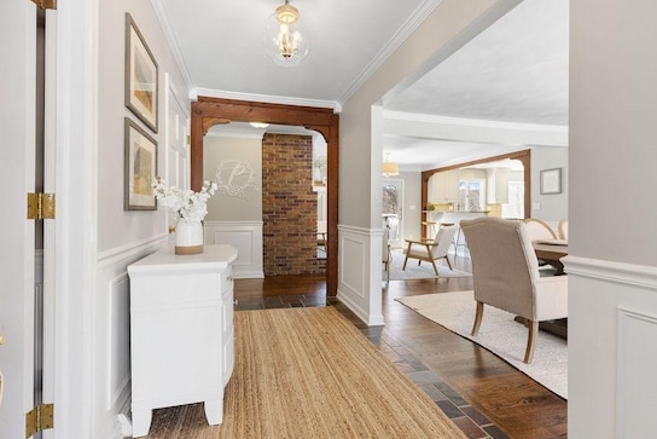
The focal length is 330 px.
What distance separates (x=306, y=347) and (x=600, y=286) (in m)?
1.96

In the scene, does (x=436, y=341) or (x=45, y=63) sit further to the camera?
(x=436, y=341)

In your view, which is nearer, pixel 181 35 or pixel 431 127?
pixel 181 35

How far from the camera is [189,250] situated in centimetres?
182

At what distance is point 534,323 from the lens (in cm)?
237

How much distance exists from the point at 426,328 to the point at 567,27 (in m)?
2.64

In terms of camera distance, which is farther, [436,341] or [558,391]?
[436,341]

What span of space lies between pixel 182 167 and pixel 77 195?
229cm

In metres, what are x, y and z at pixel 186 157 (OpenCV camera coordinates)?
(-1.55, -0.67, 3.56)

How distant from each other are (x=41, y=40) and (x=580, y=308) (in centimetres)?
224

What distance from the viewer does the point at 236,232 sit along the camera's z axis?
543 cm

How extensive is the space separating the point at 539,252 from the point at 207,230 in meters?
4.52

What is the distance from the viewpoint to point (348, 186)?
3.83m

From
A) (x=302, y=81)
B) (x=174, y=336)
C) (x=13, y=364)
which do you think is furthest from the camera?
(x=302, y=81)

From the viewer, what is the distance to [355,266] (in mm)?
3608

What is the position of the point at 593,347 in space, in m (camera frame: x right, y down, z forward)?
(0.94, 0.46, 1.20)

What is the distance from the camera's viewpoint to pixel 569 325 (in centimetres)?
128

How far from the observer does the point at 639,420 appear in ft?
3.50

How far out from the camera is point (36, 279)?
1215 mm

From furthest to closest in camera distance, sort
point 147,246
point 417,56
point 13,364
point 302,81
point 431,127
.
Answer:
point 431,127 > point 302,81 > point 417,56 > point 147,246 > point 13,364

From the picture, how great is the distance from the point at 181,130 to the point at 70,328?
250 cm

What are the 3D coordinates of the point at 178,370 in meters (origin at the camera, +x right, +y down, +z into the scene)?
(-0.73, 0.73, 1.55)

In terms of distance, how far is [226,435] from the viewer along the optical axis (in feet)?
5.08
